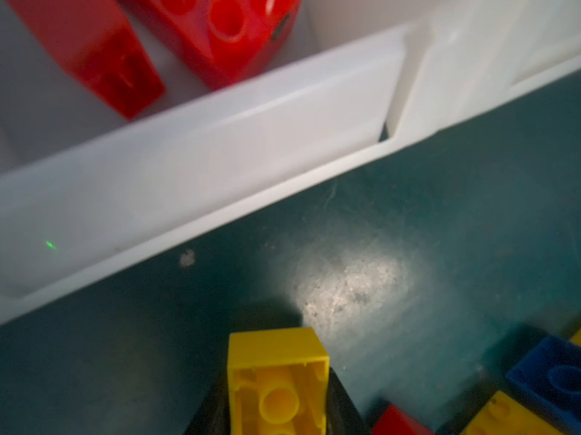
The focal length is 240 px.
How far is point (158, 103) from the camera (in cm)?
7.8
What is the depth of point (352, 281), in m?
0.10
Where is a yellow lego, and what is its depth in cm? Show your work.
Position in the image: (278, 360)
Edges: (228, 381), (327, 381)
Span in the image = 327 − 228 = 99 px
Actual span ≈ 3.2 cm
Distance from the camera = focal length × actual span ÷ span in the image = 240 × 3.2 ÷ 99 = 7.8 cm
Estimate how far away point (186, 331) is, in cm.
9.4
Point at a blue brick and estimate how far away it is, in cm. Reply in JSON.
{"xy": [564, 370], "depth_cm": 11.6}
